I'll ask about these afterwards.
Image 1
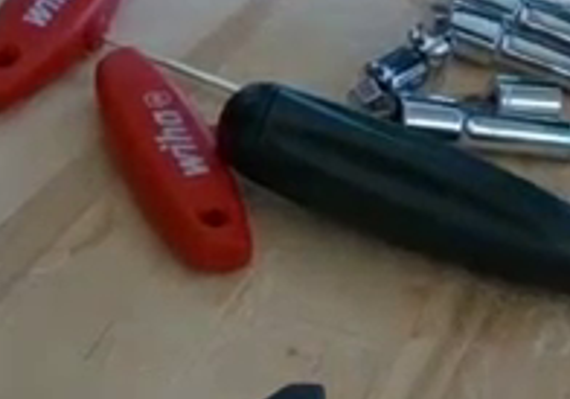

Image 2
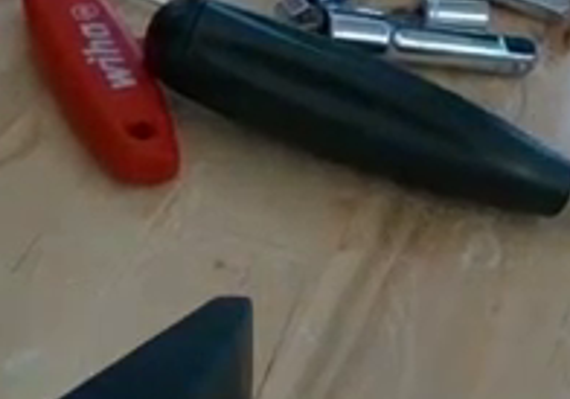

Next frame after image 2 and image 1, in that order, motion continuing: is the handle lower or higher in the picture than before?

lower

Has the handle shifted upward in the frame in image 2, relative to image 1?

yes

